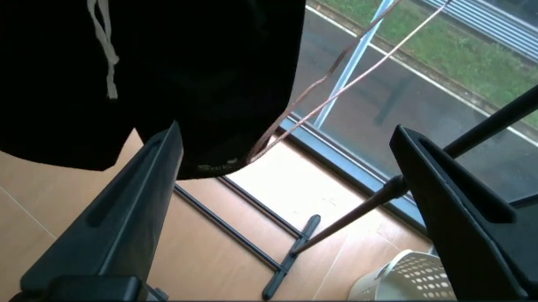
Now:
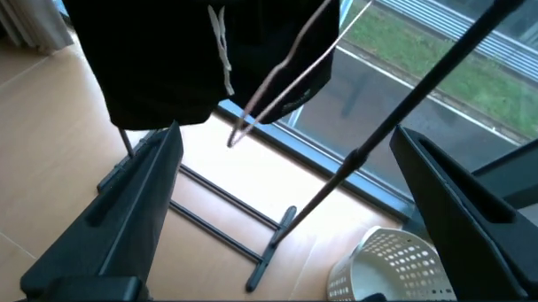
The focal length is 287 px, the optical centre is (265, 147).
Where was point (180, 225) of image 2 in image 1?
[200, 224]
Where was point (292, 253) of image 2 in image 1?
[312, 264]
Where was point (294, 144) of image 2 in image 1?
[322, 150]
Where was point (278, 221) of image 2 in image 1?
[300, 230]
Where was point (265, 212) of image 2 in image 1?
[287, 218]
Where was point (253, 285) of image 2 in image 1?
[270, 294]
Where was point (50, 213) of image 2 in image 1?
[77, 202]
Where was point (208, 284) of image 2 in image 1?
[224, 288]
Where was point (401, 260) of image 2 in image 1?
[431, 286]
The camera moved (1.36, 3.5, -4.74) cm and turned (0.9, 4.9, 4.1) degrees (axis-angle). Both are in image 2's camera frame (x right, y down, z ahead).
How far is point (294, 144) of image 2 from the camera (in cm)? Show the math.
In image 1: (322, 150)
Lens distortion: small
With the camera's turn undone = (322, 150) rotated by (-0.9, -4.9, -4.1) degrees = (297, 151)
Parallax in y = 151 − 144 = 7 px, too small to triangulate
Depth ≈ 151.9 cm
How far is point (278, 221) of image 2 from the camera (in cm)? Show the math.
In image 1: (300, 230)
Lens distortion: small
With the camera's turn undone = (300, 230) rotated by (-0.9, -4.9, -4.1) degrees = (281, 232)
Parallax in y = 232 − 221 = 11 px
Pixels from centre = 232 − 147 = 85 px
Depth = (focal length × move down − pixels from centre × move ahead) / parallax = (287 × 3.5 − 85 × (-4.74)) / 11 = (1004.5 − (-402.9)) / 11 = 1407.4 / 11 = 127.9 cm
